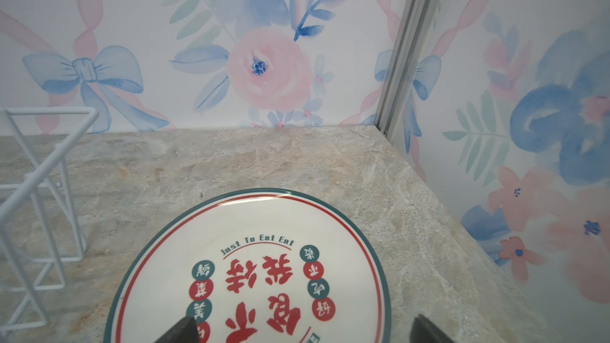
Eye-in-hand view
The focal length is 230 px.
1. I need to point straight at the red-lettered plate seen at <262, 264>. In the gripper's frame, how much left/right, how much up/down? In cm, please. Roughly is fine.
Left 4 cm, down 5 cm
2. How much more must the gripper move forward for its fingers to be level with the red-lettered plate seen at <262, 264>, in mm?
98 mm
